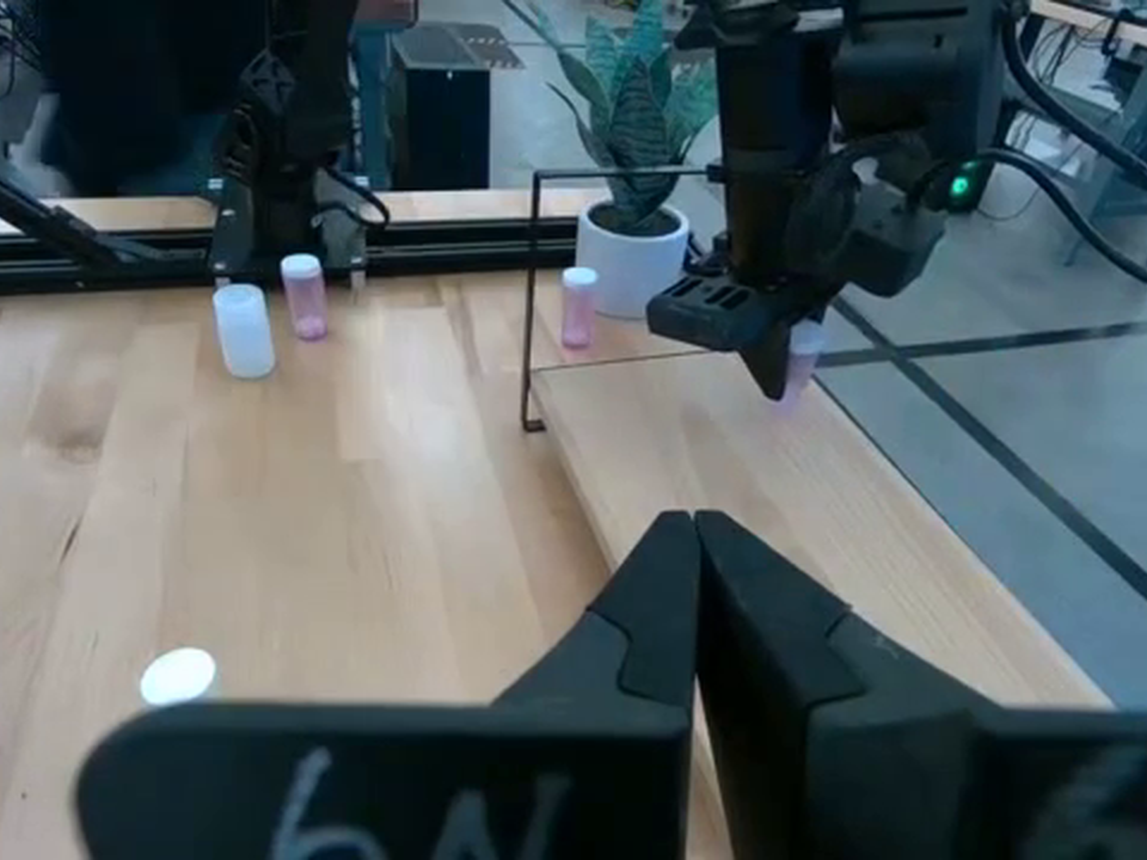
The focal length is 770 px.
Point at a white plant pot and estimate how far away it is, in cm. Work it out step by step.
Pixel: (634, 247)
Opposite edges: (625, 318), (635, 211)
Size in the image = sqrt((635 - 625)**2 + (318 - 211)**2) = 107 px
Physical size ~ 9.2 cm
Distance from the camera = focal length * physical size / size in the image = 770 * 9.2 / 107 = 66.2 cm
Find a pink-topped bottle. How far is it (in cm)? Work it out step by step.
Pixel: (577, 304)
Opposite edges: (579, 268), (579, 347)
Size in the image = 347 - 268 = 79 px
Physical size ~ 6.7 cm
Distance from the camera = focal length * physical size / size in the image = 770 * 6.7 / 79 = 65.3 cm
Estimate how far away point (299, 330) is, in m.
0.607
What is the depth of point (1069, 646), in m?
1.570
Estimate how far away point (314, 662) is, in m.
0.380
